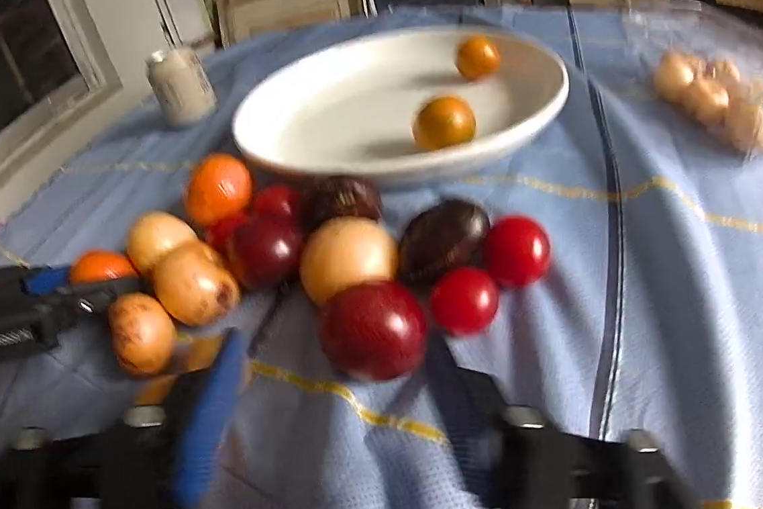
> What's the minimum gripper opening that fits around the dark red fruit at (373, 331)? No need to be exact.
Just about 4 centimeters.
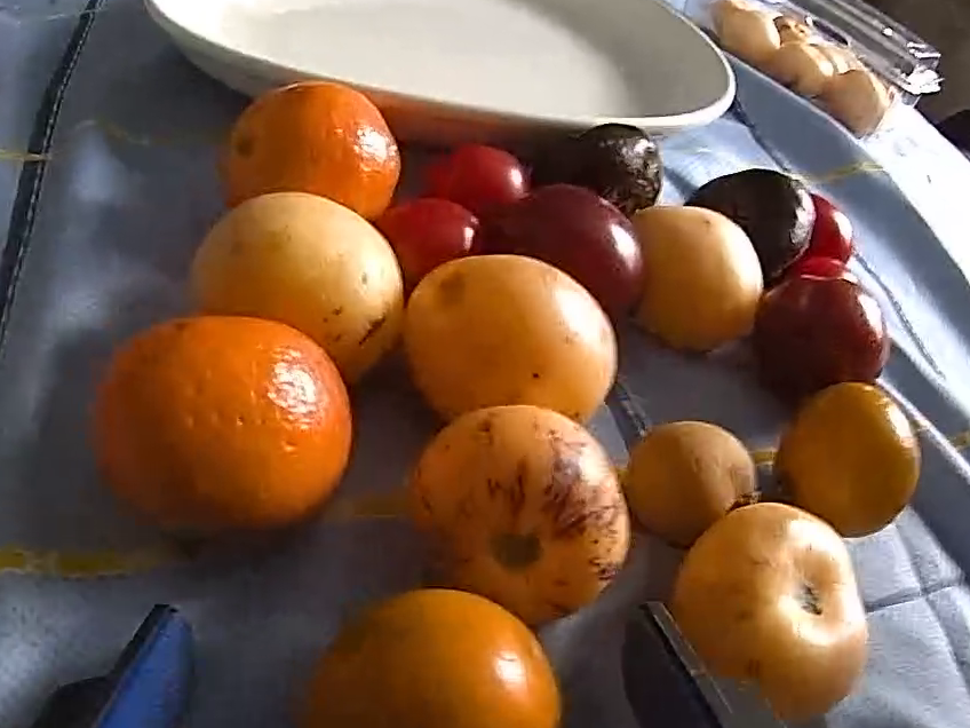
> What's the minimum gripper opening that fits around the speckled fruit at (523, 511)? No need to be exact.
Just about 3 centimeters.
